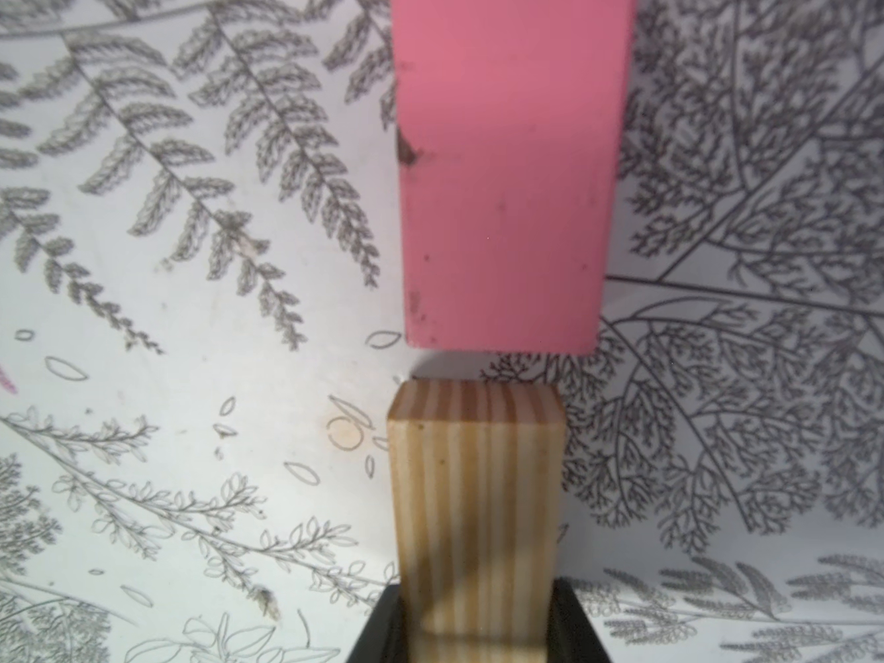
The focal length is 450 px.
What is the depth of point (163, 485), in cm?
10.2
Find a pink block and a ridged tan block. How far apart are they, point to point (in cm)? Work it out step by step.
Pink block: pixel (511, 27), depth ≈ 5.4 cm
Ridged tan block: pixel (475, 436), depth ≈ 7.4 cm
Offset in the image plane ≈ 5.0 cm
Depth offset = 7.4 - 5.4 = 2.0 cm
Distance = sqrt(offset in the image plane^2 + depth offset^2) = sqrt(5.0^2 + 2.0^2) = 5.4 cm
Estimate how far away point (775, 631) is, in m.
0.103
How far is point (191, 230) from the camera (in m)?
0.081
